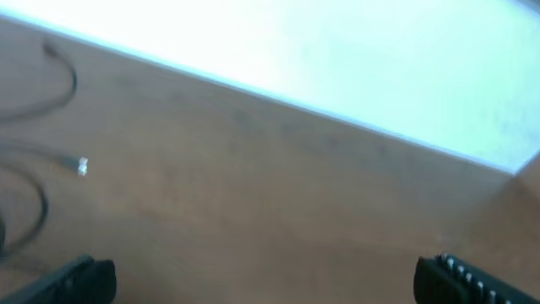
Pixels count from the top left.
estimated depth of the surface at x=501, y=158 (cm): 97.0
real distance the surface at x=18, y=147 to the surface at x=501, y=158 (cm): 111.7
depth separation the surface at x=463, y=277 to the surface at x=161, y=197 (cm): 31.4
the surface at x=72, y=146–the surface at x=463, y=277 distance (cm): 42.1
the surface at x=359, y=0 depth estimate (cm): 61.5
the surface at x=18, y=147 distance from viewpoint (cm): 36.3
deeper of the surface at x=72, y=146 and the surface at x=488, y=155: surface at x=488, y=155
